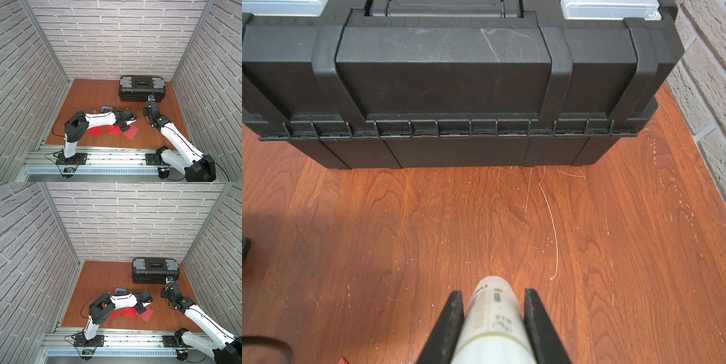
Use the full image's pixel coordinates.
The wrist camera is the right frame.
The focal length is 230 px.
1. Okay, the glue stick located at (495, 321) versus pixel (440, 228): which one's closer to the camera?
The glue stick located at (495, 321), it seems.
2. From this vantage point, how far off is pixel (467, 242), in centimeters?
About 28.3cm.
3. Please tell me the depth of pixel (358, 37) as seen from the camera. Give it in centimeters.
Around 17.2cm.
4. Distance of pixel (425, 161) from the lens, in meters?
About 0.300m from the camera.
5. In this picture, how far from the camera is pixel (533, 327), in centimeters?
About 6.8cm from the camera.
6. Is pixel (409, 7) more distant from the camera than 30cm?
No
